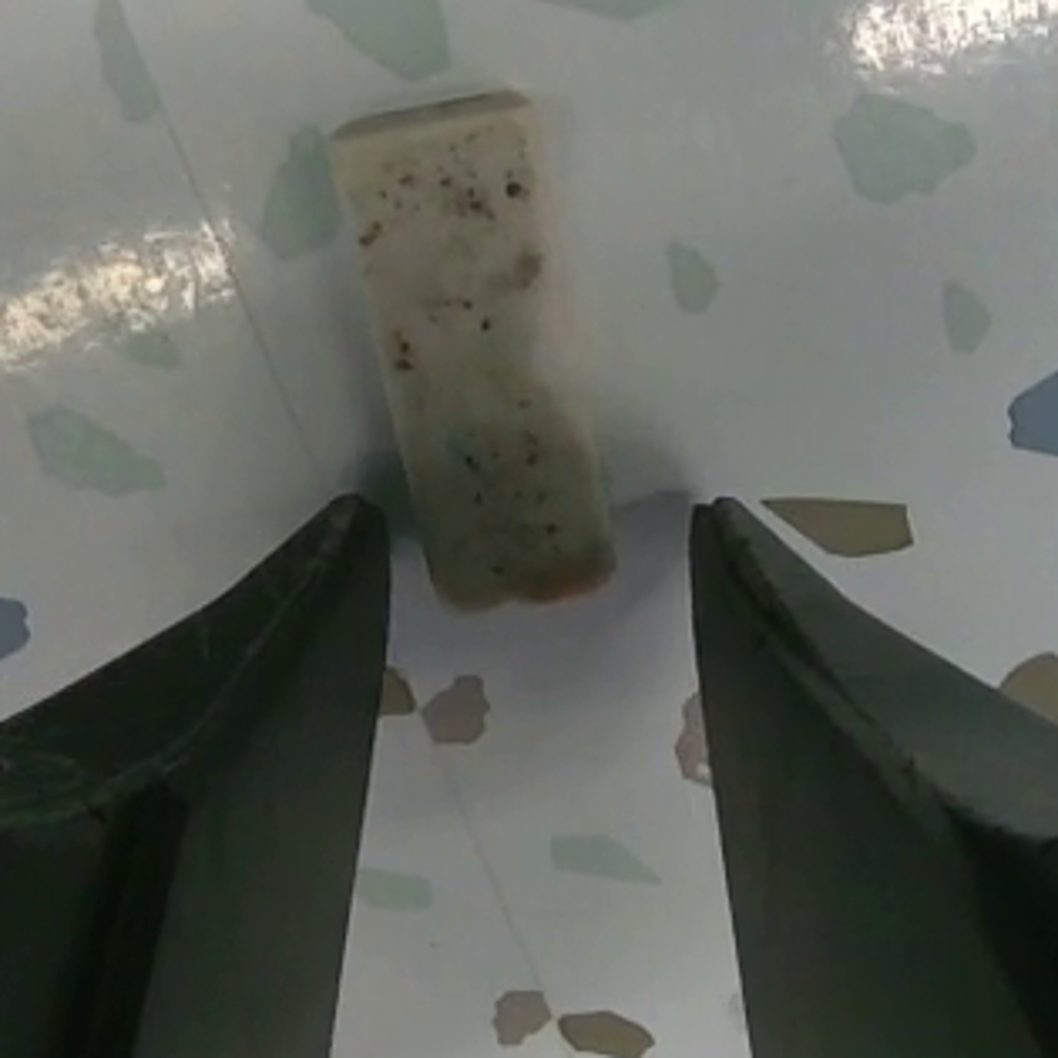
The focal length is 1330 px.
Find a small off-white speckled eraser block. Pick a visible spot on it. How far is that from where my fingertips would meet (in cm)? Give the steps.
Where the fingertips would meet: pixel (531, 528), depth ≈ 14.9 cm
Small off-white speckled eraser block: pixel (438, 179), depth ≈ 12.8 cm
Forward = object depth - fingertip depth = 12.8 - 14.9 = -2.1 cm
Right of the fingertips ≈ -0.9 cm
Down from the fingertips ≈ -3.6 cm
Total distance = √(forward² + right² + down²) = √((-2.1)² + (-0.9)² + (-3.6)²) = 4.3 cm
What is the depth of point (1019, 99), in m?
0.139
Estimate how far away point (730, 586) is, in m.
0.117
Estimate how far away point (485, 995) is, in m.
0.180
